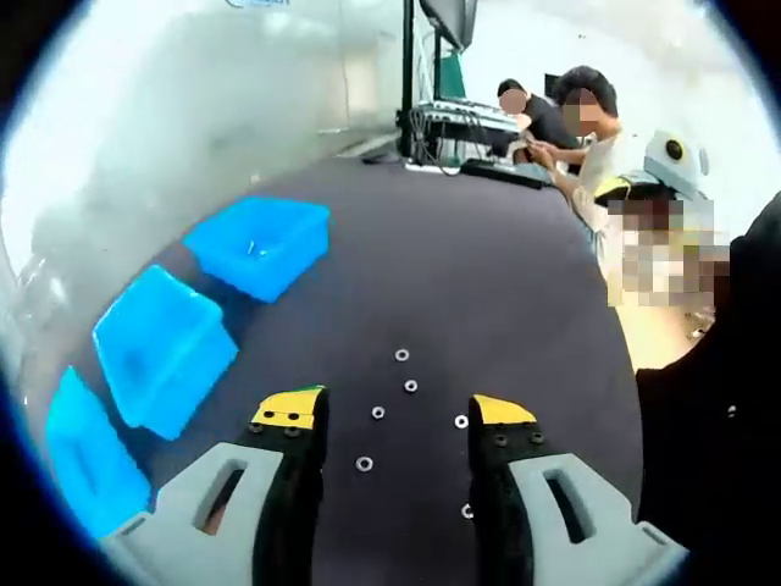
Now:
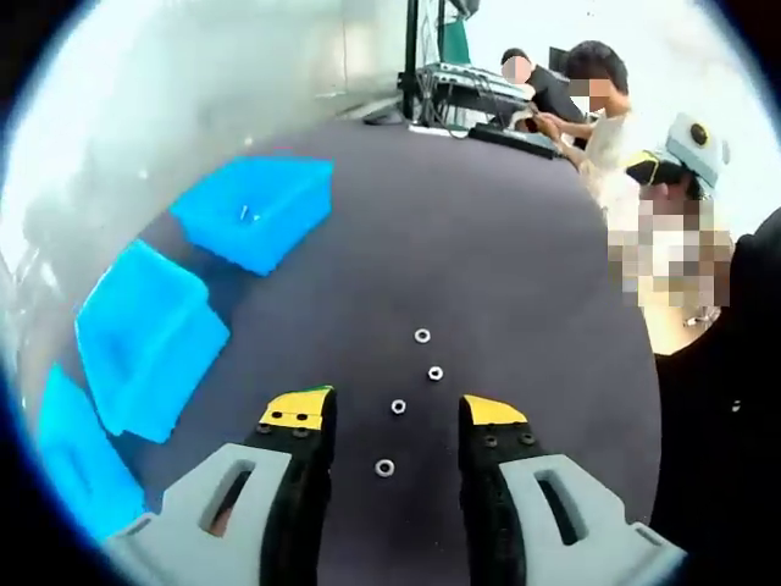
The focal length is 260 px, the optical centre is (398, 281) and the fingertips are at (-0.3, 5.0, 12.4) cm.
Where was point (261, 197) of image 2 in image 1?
[267, 234]
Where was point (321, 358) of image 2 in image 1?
[318, 372]
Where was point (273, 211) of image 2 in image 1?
[279, 246]
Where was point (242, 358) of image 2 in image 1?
[249, 371]
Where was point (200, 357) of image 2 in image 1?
[212, 369]
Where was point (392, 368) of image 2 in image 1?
[379, 382]
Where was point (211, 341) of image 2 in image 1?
[222, 356]
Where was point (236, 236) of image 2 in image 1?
[244, 267]
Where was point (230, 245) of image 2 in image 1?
[238, 276]
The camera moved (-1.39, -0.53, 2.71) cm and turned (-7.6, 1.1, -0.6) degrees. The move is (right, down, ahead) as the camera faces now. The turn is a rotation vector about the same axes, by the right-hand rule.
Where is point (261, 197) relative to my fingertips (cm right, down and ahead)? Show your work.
Same point in image 1: (267, 234)
Lens distortion: too large to triangulate
Depth ~ 27.0 cm
Right of the camera ~ -16.4 cm
Down from the camera ~ -10.1 cm
Offset = (right, down, depth) - fingertips = (-16.4, -10.1, 27.0) - (-0.3, 5.0, 12.4) = (-16.1, -15.1, 14.6) cm
Between the fingers? no
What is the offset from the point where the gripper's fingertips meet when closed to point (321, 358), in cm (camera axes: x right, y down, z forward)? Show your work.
Same point in image 1: (318, 372)
Lens distortion: too large to triangulate
Depth ~ 15.2 cm
Right of the camera ~ -4.8 cm
Down from the camera ~ 4.8 cm
Offset = (right, down, depth) - fingertips = (-4.8, 4.8, 15.2) - (-0.3, 5.0, 12.4) = (-4.5, -0.2, 2.8) cm
Between the fingers? no
